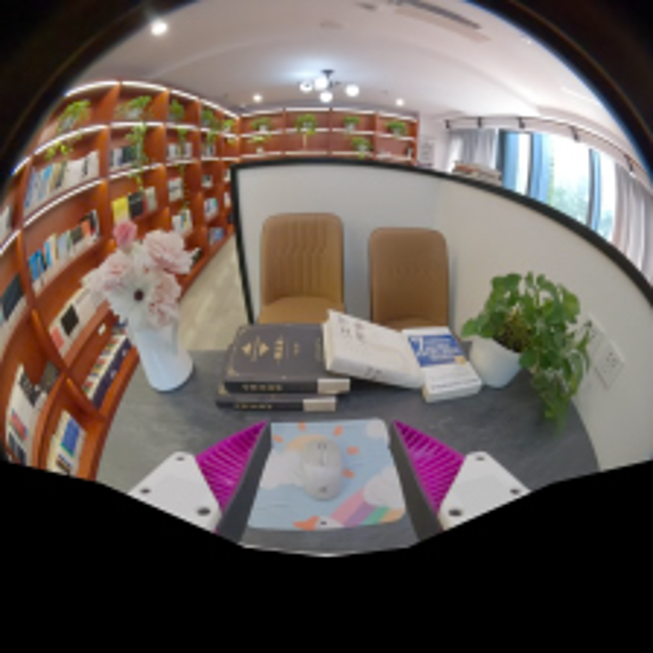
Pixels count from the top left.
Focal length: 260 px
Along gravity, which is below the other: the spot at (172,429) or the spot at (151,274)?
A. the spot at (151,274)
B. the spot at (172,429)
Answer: B.
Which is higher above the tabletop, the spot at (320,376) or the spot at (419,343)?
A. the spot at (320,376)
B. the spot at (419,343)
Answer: A.
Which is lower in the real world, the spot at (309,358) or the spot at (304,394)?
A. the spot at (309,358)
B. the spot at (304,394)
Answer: B.
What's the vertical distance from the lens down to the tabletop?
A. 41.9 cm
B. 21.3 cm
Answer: A.
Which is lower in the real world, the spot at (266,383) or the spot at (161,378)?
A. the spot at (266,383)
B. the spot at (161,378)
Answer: B.
